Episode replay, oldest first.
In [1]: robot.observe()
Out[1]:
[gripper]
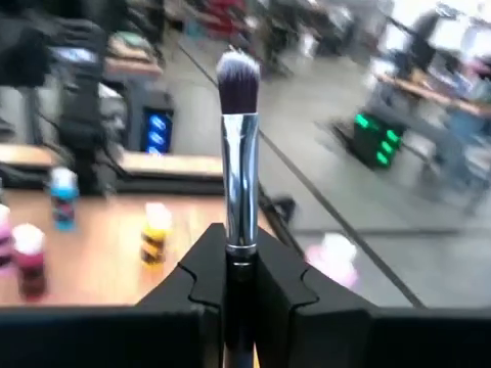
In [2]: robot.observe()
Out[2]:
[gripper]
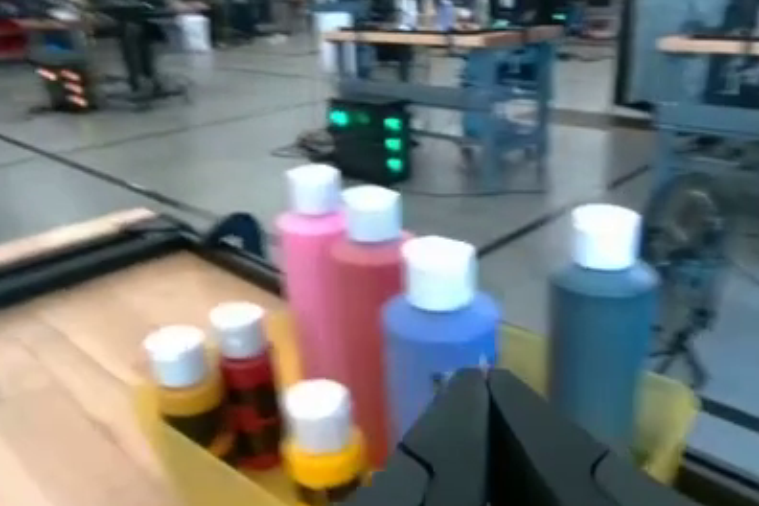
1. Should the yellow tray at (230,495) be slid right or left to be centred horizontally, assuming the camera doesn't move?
Right
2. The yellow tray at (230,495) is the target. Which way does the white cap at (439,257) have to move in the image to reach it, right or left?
Left
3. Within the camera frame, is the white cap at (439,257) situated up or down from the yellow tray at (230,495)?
Up
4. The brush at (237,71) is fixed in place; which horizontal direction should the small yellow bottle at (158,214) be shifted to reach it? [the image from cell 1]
Right
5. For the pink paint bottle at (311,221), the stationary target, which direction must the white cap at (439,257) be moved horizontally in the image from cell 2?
Left
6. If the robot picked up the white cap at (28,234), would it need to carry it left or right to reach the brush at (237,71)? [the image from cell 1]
Right
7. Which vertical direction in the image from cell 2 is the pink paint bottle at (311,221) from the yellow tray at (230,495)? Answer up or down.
Up
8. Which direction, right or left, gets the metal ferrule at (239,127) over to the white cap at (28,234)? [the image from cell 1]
Left
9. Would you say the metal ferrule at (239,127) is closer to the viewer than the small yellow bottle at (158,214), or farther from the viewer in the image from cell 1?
Closer
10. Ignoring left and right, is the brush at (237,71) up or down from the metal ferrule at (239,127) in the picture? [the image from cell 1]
Up
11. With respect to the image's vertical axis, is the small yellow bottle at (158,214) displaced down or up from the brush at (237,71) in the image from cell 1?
Down
